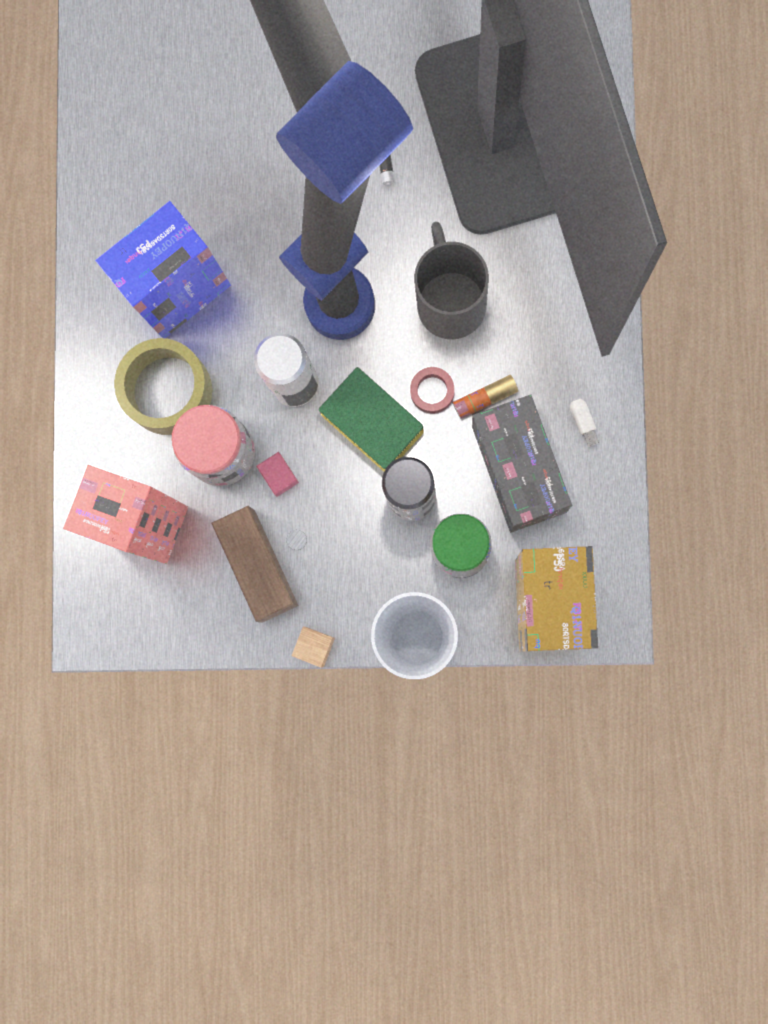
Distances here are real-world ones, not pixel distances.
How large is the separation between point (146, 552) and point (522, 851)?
0.988 m

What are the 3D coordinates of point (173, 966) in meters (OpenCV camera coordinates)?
(-0.327, 0.706, 2.132)

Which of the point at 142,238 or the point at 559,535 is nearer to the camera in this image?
the point at 142,238

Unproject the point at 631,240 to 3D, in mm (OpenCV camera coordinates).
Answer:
(191, -210, 1061)

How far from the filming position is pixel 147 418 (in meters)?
1.466

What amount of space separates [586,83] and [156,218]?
507mm

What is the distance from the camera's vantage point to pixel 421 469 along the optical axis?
135.9 cm

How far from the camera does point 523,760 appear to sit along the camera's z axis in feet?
7.006

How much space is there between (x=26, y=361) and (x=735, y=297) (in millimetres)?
1151

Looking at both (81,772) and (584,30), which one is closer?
(584,30)

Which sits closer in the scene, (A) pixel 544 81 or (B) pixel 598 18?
(A) pixel 544 81

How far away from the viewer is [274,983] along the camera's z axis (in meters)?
2.121

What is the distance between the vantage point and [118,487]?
1319 mm

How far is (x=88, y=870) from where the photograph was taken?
7.065ft

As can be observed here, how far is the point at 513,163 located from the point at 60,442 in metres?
0.587

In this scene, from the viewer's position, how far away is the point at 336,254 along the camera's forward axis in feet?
3.906

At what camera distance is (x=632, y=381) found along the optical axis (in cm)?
149.2
